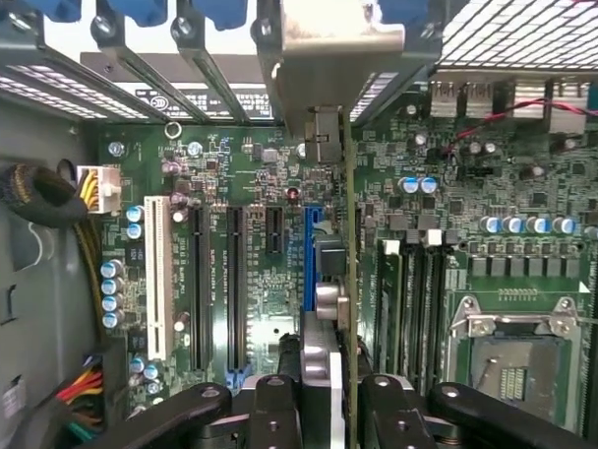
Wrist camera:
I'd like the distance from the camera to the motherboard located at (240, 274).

Around 0.210 metres.

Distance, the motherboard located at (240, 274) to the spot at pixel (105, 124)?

Best guess: 0.107 metres.

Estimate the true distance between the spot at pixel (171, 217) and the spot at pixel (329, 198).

I'd say 0.086 metres.

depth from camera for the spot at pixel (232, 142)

Looks like 0.207 metres.

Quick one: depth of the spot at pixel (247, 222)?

Roughly 0.210 metres.

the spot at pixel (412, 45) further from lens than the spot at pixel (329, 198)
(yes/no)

No

